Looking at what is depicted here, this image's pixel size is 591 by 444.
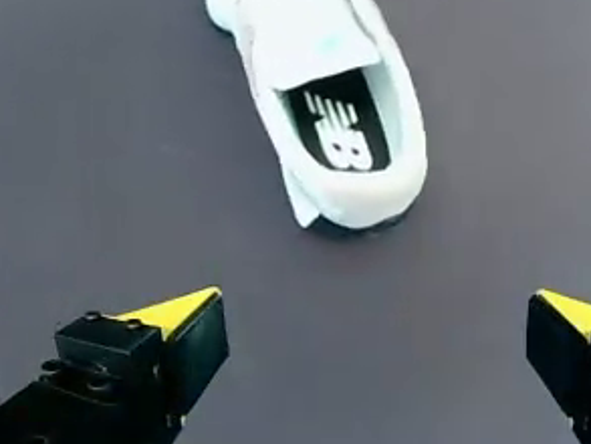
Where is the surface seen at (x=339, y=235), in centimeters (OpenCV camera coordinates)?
(3.2, 1.0, 31.3)

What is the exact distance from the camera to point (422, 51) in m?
0.307

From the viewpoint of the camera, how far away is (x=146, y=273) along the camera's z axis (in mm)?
317

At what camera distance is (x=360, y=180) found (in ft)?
0.742

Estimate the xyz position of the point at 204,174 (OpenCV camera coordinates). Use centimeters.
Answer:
(-6.8, -3.3, 31.4)

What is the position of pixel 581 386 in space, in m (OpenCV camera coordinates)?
(0.057, 0.038, 0.071)

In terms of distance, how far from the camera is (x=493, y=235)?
31.1 cm

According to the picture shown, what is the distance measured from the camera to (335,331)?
1.037ft

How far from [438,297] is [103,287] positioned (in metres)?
0.263

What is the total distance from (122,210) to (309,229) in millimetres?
147

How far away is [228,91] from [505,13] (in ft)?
0.809

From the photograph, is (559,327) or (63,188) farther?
(63,188)

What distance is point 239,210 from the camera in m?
0.314

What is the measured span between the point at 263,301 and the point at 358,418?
12.3cm

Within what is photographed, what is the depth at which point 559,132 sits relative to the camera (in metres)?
0.307

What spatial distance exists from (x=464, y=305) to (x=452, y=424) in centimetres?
11.0

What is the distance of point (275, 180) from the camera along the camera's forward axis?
0.313 meters

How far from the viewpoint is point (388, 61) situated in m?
0.225

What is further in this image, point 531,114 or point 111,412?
point 531,114

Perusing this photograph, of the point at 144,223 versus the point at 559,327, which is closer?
the point at 559,327

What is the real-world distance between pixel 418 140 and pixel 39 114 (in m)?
0.311
